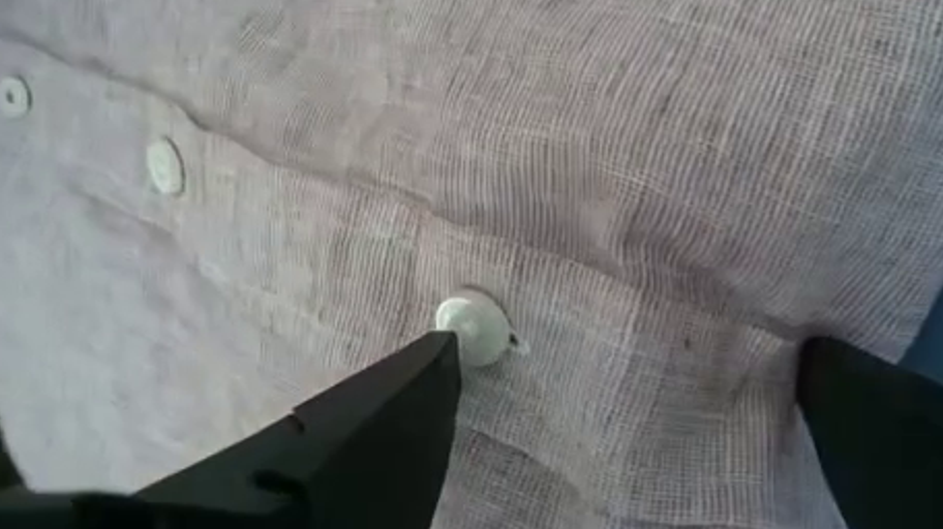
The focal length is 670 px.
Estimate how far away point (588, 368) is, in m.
0.107
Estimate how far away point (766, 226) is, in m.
0.096
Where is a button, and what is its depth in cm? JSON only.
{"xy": [472, 319], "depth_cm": 11.5}
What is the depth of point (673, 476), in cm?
10.6
